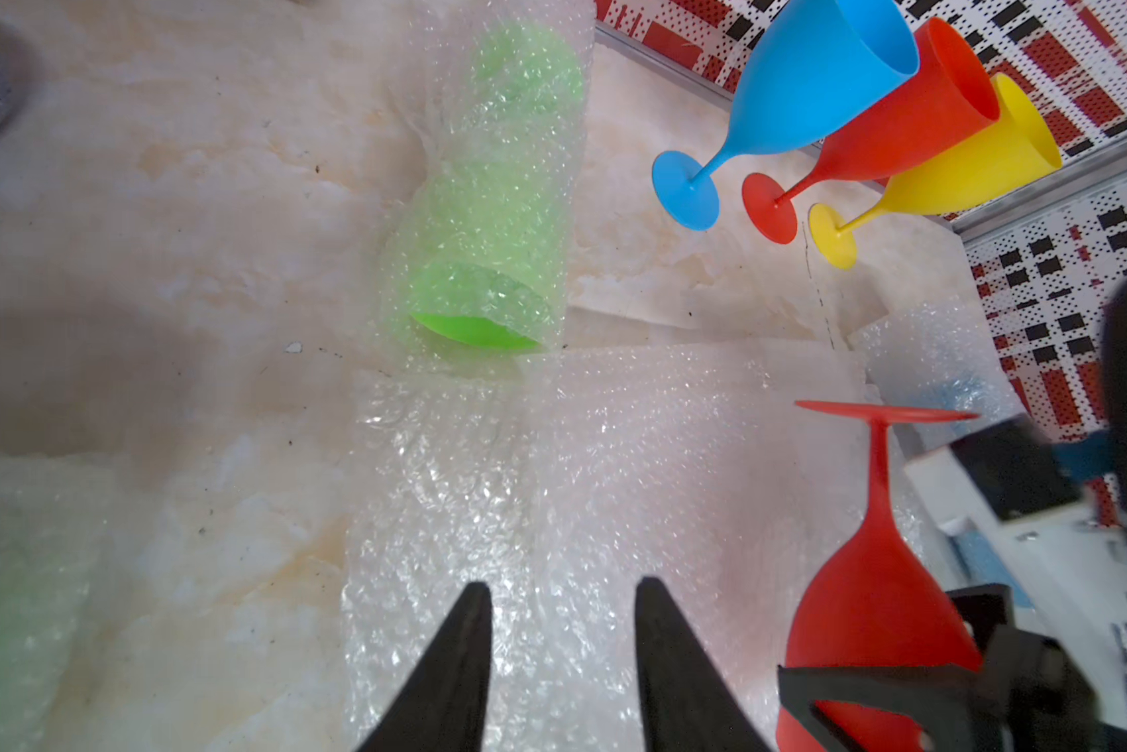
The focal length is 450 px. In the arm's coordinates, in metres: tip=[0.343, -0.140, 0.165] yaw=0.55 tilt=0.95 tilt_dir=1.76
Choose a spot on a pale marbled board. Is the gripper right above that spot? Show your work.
Pale marbled board: pixel (157, 184)
Where the gripper would land: (424, 571)
Error right in the image ≈ -0.150 m
Error up in the image ≈ 0.167 m
Image right, in the arm's axes = (cos(yaw), sin(yaw)) = (cos(0.55), sin(0.55)) = (0.853, 0.523)
Image up, in the arm's axes = (-sin(yaw), cos(yaw)) = (-0.523, 0.853)
Move = error right × image right + error up × image up = -0.150 × (0.853, 0.523) + 0.167 × (-0.523, 0.853) = (-0.215, 0.064) m
Goal = tip + move = (0.343, -0.140) + (-0.215, 0.064) = (0.128, -0.076) m
Length of the move = √((-0.215)² + 0.064²) = 0.224 m
Lined up (within 0.02 m)? 0.224 ≥ 0.02, so no
